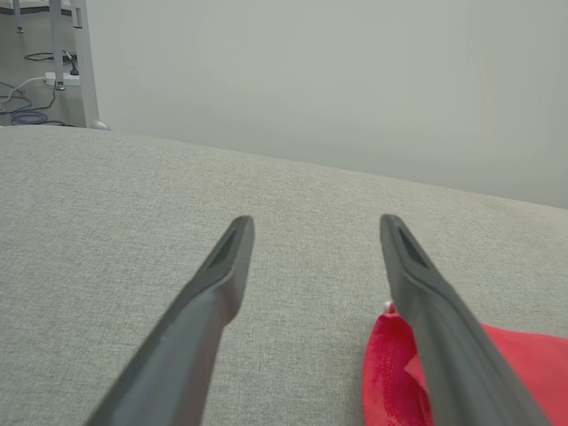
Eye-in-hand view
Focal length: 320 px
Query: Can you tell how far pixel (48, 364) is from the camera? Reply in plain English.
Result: Looking through the camera, pixel (48, 364) is about 183 mm away.
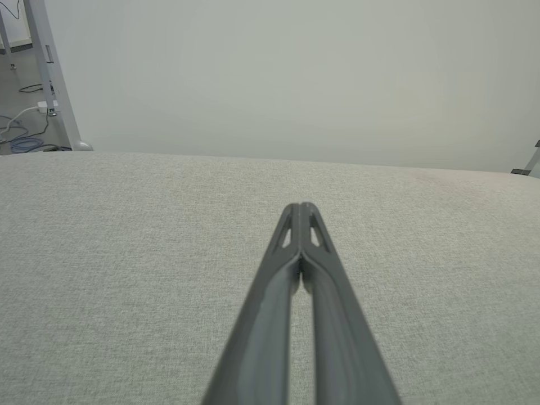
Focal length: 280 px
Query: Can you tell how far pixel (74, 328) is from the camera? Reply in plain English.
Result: Looking through the camera, pixel (74, 328) is about 205 mm away.
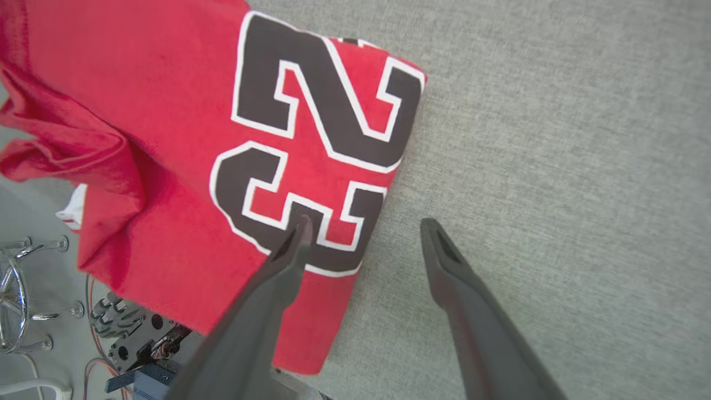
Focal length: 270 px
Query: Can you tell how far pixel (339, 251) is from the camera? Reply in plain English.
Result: Looking through the camera, pixel (339, 251) is about 115 mm away.
